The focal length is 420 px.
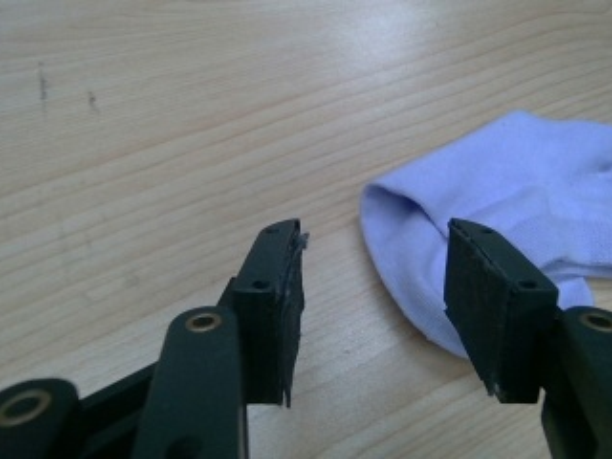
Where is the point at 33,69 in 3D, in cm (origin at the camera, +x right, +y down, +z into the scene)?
(-13.6, -8.0, 21.5)

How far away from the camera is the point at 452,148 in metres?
0.162

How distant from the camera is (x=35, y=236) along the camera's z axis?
0.164 m

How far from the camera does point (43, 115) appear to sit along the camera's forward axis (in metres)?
0.198

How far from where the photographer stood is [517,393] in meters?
0.073

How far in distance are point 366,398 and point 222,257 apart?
0.072m

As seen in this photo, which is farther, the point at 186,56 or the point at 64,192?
the point at 186,56

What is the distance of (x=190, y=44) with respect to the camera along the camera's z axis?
22.3 cm

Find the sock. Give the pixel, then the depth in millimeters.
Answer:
(540, 192), 158 millimeters

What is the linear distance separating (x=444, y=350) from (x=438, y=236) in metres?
0.039

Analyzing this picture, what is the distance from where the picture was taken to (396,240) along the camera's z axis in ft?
0.463

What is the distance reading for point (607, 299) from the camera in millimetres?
144

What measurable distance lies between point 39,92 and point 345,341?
0.187 meters

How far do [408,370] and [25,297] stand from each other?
135 millimetres

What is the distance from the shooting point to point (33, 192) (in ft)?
0.575

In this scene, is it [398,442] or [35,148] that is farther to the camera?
[35,148]

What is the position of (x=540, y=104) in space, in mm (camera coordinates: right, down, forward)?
(115, -61, 196)

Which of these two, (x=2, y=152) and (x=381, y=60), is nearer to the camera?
(x=2, y=152)
